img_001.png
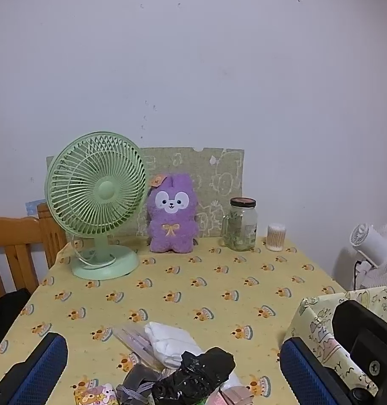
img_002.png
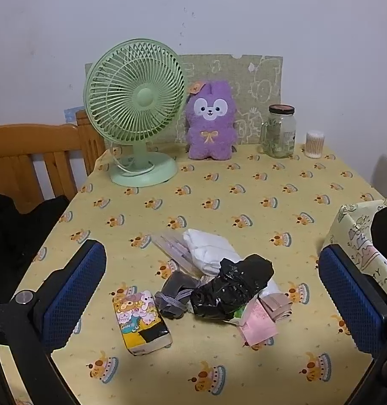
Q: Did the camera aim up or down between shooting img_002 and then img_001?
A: up
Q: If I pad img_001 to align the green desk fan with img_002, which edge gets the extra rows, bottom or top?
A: bottom
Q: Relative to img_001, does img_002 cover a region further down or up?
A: down
